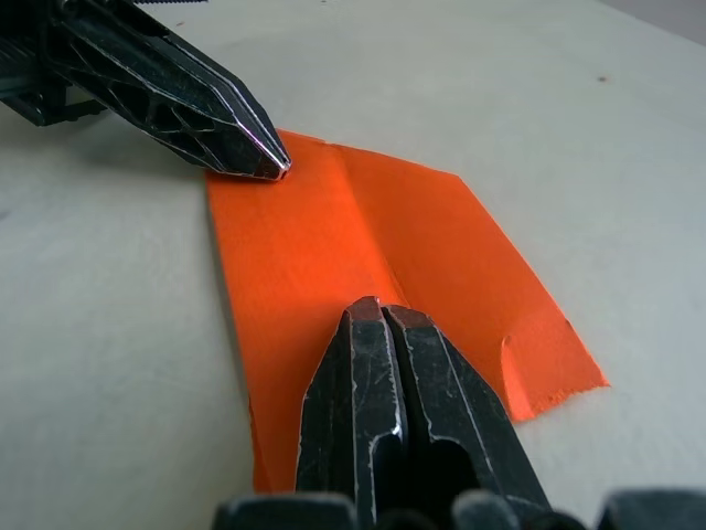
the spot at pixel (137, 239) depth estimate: 12.1 cm
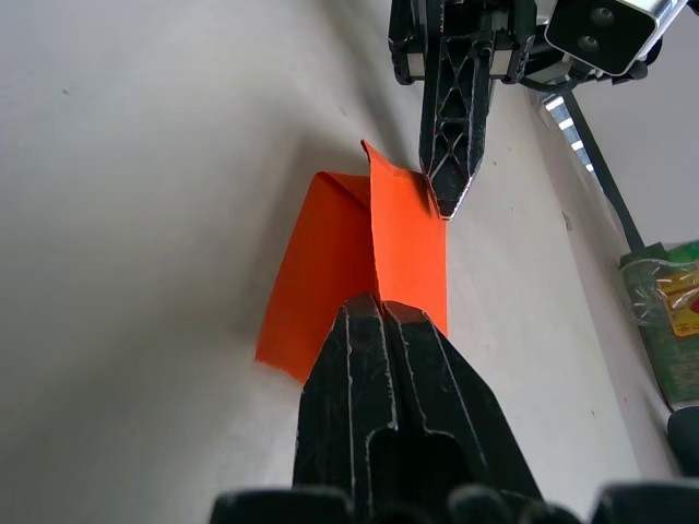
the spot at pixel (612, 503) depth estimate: 4.3 cm
